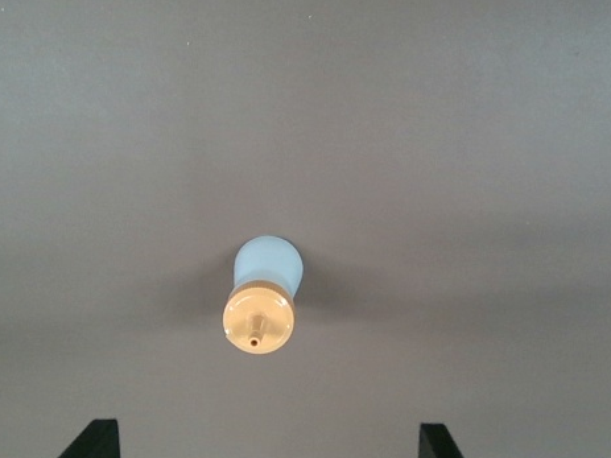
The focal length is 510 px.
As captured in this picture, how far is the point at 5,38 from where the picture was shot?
1.605 ft

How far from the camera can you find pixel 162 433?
56.4 centimetres

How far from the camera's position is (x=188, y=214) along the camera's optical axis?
52.1 cm

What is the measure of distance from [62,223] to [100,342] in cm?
13.3

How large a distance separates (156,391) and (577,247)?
0.479 meters

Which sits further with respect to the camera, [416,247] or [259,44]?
[416,247]

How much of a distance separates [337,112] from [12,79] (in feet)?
1.037

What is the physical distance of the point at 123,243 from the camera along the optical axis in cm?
52.5

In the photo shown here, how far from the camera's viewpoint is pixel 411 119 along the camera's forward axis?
510mm

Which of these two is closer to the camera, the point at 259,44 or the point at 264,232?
the point at 259,44

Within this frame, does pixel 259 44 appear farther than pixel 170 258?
No

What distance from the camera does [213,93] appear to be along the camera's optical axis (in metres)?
0.501

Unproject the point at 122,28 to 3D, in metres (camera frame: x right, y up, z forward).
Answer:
(-0.174, 0.190, 0.489)

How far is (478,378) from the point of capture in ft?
1.836

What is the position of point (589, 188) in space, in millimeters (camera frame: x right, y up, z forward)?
(293, 42, 525)

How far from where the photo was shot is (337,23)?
0.493 m

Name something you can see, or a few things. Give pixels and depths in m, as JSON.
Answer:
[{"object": "bottle", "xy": [260, 312], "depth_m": 0.375}]

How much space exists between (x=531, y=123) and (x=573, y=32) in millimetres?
93
